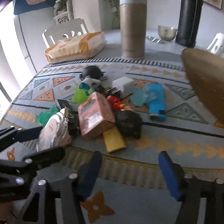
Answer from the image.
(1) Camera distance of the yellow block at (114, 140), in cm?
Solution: Somewhere near 13.4 cm.
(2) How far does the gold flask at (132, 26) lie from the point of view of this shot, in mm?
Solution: About 204 mm.
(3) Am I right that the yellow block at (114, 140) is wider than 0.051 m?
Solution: No.
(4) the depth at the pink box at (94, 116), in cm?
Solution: I'd estimate 13.0 cm.
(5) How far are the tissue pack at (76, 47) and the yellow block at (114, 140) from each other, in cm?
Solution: About 30.9 cm apart.
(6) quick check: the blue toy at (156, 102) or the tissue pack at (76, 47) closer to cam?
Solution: The blue toy is in front.
